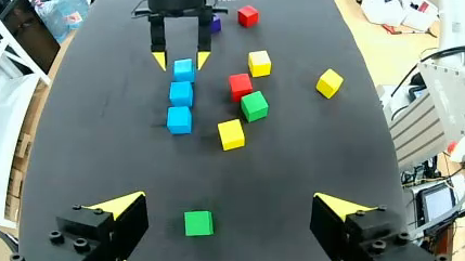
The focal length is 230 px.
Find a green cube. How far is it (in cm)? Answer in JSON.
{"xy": [255, 107], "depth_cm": 32.6}
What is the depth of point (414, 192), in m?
0.662
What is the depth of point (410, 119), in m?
0.542
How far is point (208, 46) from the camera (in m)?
0.341
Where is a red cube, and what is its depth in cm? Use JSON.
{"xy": [241, 83], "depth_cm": 34.6}
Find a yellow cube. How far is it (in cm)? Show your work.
Position in the image: (231, 132)
Edges: (228, 122), (235, 147)
Span in pixels = √((235 − 228)² + (147 − 122)²) = 26 px
Actual span ≈ 3.6 cm
Distance = focal length × actual span / span in pixels = 230 × 3.6 / 26 = 31.8 cm
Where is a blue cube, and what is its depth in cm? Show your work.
Position in the image: (178, 114)
Edges: (179, 106), (179, 133)
Span in pixels = 133 − 106 = 27 px
Actual span ≈ 4.0 cm
Distance = focal length × actual span / span in pixels = 230 × 4.0 / 27 = 34.1 cm
